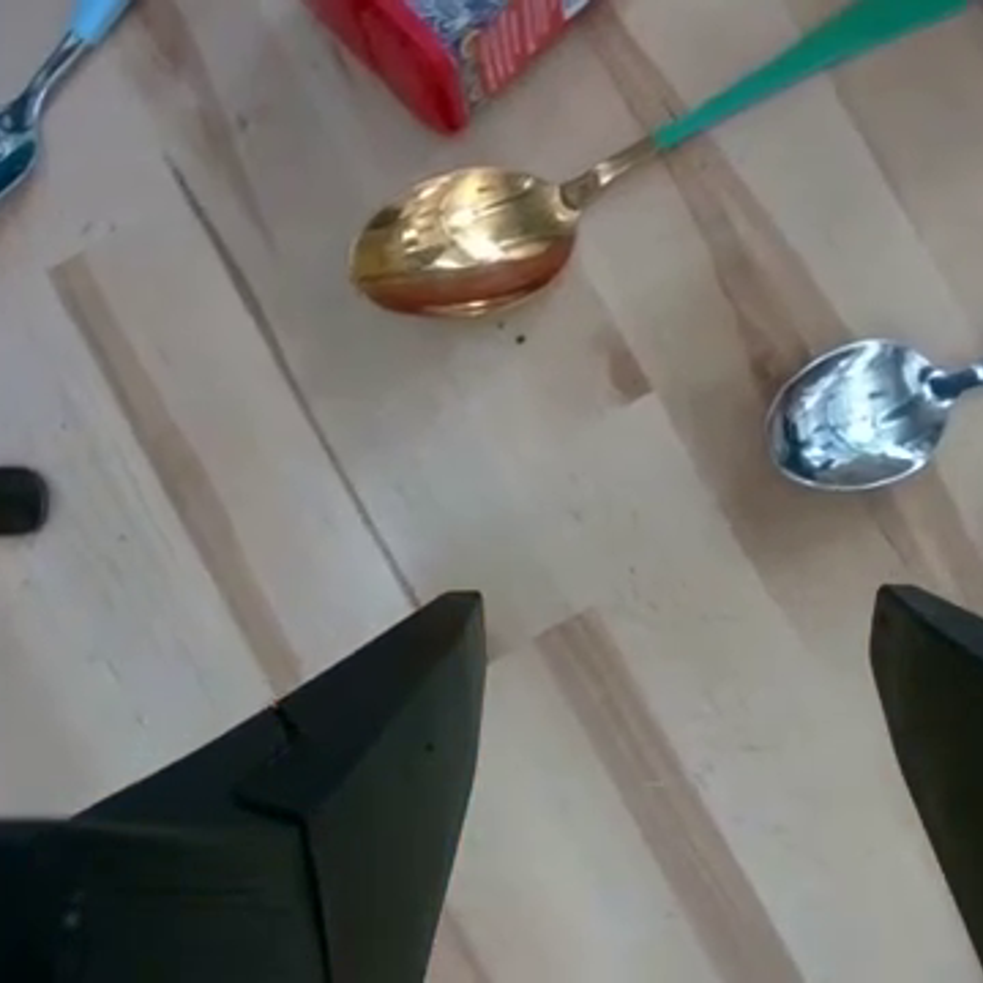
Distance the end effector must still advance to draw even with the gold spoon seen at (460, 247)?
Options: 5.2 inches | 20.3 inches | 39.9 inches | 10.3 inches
5.2 inches

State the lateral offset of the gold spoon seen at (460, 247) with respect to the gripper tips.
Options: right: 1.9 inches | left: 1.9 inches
left: 1.9 inches

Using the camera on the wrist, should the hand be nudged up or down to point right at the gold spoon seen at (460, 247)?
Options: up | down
up

